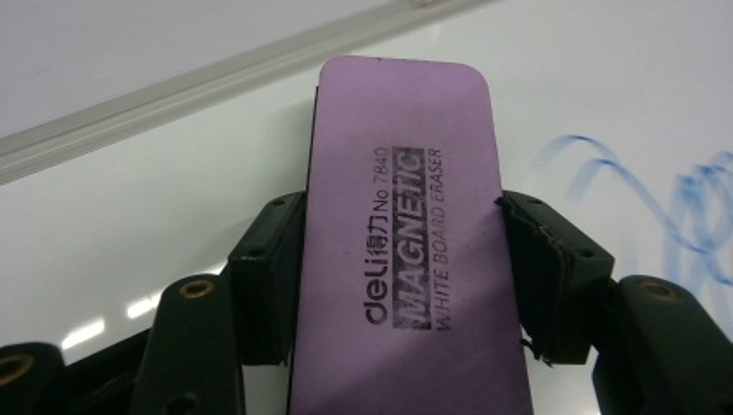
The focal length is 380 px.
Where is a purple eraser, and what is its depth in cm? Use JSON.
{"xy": [408, 348], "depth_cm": 7.5}
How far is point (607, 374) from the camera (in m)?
0.06
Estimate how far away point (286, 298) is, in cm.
7.3
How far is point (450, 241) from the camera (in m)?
0.08
